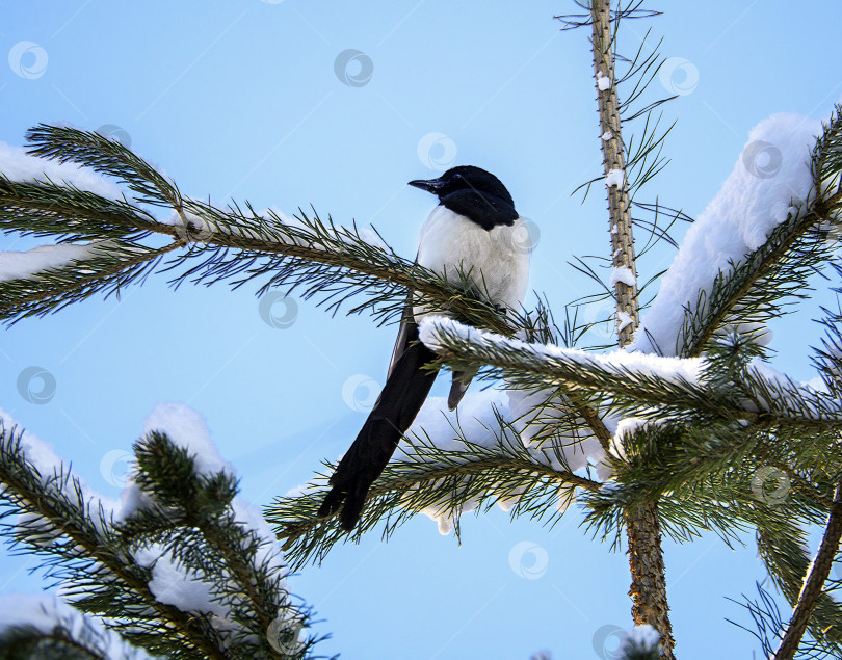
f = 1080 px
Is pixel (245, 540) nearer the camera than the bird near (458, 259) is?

yes

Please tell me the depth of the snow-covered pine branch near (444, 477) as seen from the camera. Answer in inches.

38

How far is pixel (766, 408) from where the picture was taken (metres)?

0.73

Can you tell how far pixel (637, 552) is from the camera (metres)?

0.91

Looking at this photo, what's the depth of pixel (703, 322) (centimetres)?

87

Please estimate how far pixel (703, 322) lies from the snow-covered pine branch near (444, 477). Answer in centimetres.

26

